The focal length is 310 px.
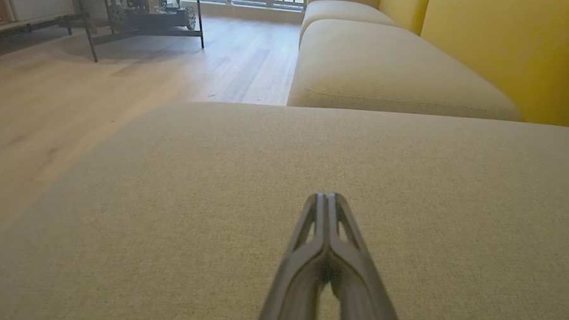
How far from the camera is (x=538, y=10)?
716 mm

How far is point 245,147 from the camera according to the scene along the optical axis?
37.9cm

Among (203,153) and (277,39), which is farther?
(277,39)

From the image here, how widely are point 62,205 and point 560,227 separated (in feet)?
1.537

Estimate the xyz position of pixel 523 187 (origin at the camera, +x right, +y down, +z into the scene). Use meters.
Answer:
(0.261, 0.029, 0.307)

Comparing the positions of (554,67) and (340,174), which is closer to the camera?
(340,174)

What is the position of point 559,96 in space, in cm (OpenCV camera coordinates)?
(62.4, -14.8, 62.9)

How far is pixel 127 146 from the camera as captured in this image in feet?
1.313

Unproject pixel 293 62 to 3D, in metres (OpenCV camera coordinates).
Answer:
(0.070, -0.683, 2.215)

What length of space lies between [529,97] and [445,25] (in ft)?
2.350

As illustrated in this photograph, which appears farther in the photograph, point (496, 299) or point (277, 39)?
point (277, 39)

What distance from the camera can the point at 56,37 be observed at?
8.001 feet

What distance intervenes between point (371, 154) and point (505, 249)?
171mm

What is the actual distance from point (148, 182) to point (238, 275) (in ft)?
0.499

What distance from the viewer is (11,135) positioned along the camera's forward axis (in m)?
1.212

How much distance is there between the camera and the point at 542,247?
0.240 m

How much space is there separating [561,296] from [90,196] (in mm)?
415

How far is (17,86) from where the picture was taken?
160.7 cm

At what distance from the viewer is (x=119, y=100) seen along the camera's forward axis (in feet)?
4.952

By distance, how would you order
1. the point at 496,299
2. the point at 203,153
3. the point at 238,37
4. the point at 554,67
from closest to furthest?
the point at 496,299
the point at 203,153
the point at 554,67
the point at 238,37

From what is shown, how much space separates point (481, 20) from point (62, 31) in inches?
115.52

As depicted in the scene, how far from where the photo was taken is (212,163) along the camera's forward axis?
352mm

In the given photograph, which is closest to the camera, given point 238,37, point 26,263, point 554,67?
point 26,263
